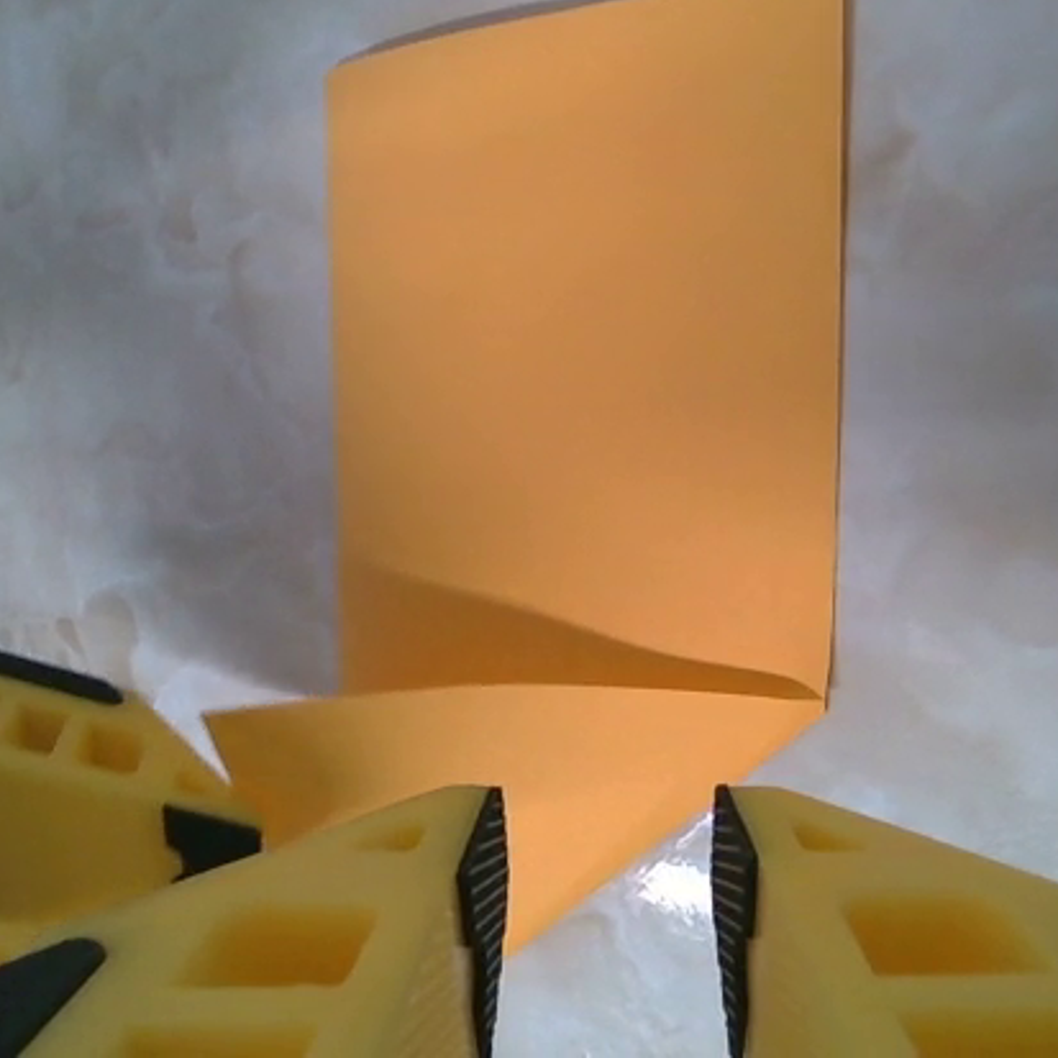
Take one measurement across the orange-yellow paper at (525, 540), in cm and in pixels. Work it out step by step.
True span ≈ 15.7 cm
Opposite edges: (512, 943), (544, 17)
Span in the image = √((544 − 512)² + (943 − 17)²) = 927 px
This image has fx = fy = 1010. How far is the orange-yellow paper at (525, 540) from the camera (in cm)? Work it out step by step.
Distance = focal length × true span ÷ span in the image = 1010 × 15.7 ÷ 927 = 17.1 cm
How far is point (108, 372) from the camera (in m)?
0.240
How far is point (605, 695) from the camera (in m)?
0.162
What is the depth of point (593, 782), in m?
0.164
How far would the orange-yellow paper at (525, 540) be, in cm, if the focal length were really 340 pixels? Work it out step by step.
Distance = focal length × true span ÷ span in the image = 340 × 15.7 ÷ 927 = 5.8 cm
